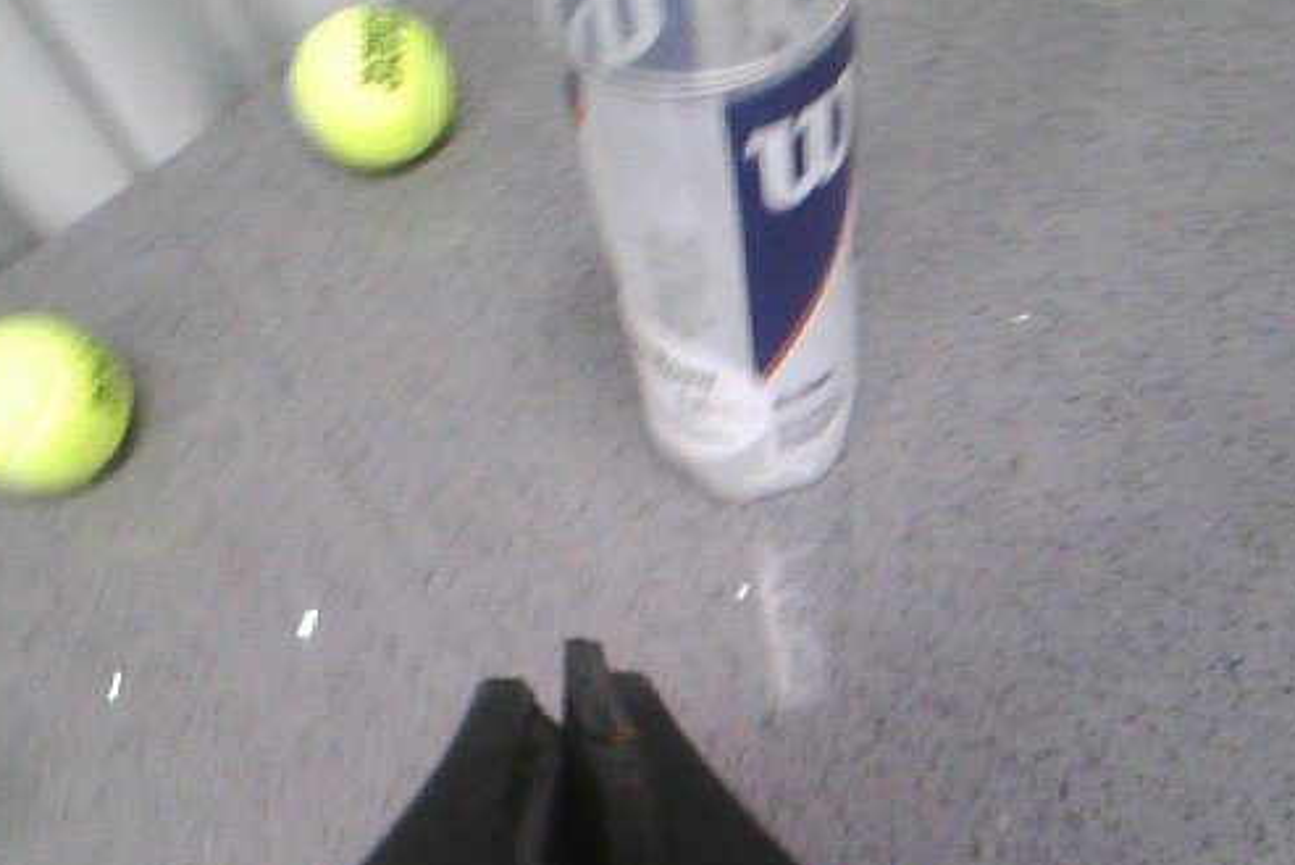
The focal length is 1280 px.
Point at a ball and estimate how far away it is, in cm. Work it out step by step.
Position in the image: (371, 80)
Edge pixels: (287, 88), (455, 88)
Apparent size = 455 − 287 = 168 px
Physical size ≈ 7.3 cm
Distance = focal length × physical size / apparent size = 1280 × 7.3 / 168 = 55.6 cm
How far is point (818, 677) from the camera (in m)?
0.43
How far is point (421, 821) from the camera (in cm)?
9.2
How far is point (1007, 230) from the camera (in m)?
0.51
